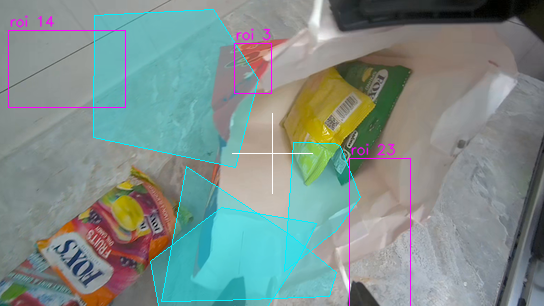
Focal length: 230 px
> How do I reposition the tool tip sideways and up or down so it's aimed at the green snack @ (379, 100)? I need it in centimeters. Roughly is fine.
8cm to the right, 3cm up
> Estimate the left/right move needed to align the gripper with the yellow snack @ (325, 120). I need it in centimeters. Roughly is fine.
3cm to the right
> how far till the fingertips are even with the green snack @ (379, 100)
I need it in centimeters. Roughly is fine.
approx. 15cm
